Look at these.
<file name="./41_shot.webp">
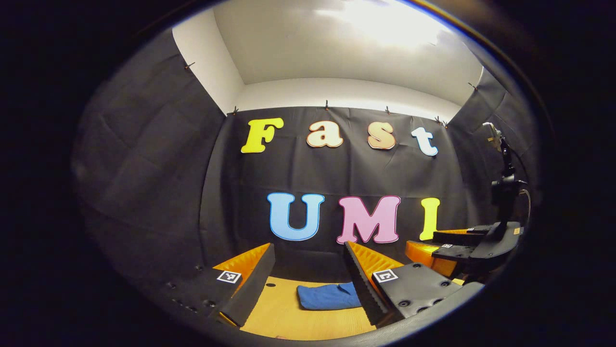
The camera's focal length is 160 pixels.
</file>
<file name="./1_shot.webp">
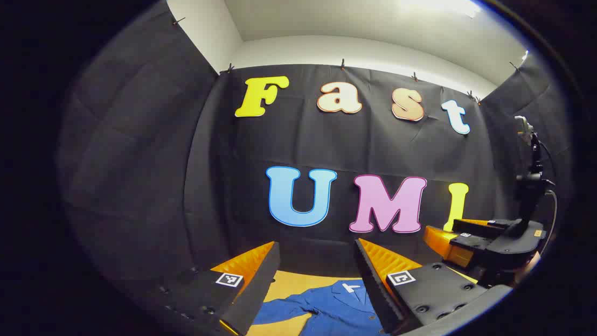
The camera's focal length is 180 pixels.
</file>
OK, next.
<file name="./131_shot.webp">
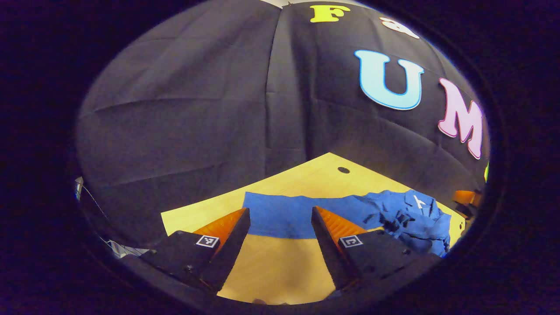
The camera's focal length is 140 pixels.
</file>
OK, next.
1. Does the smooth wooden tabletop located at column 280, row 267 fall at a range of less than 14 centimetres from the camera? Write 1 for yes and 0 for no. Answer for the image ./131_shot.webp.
0
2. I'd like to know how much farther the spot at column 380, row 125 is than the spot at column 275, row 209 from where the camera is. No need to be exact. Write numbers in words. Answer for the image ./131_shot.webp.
thirteen centimetres
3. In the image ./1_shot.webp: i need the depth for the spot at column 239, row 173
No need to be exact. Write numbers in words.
eighty-five centimetres
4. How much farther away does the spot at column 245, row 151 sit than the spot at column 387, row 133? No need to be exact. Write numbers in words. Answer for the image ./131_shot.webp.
thirty-one centimetres
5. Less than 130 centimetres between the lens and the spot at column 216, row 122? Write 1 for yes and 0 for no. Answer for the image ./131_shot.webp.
1
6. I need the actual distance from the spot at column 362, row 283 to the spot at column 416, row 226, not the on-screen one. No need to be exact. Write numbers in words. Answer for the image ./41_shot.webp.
ninety-three centimetres
